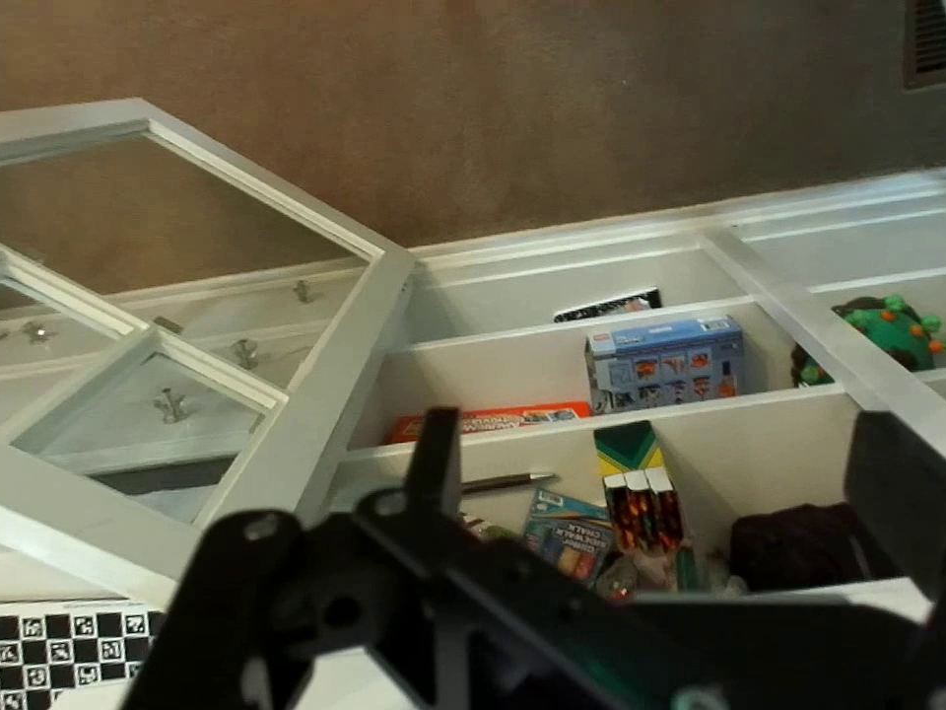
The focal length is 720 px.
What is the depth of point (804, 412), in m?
0.71
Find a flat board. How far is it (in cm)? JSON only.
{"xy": [7, 650], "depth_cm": 56.8}
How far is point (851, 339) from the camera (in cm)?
73.9
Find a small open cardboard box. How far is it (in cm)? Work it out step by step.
Pixel: (629, 456)
Opposite edges: (623, 424), (654, 551)
Span in pixels = √((654 - 623)² + (551 - 424)²) = 131 px
Actual span ≈ 12.2 cm
Depth = focal length × actual span / span in pixels = 720 × 12.2 / 131 = 67.1 cm
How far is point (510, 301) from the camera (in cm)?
125.3
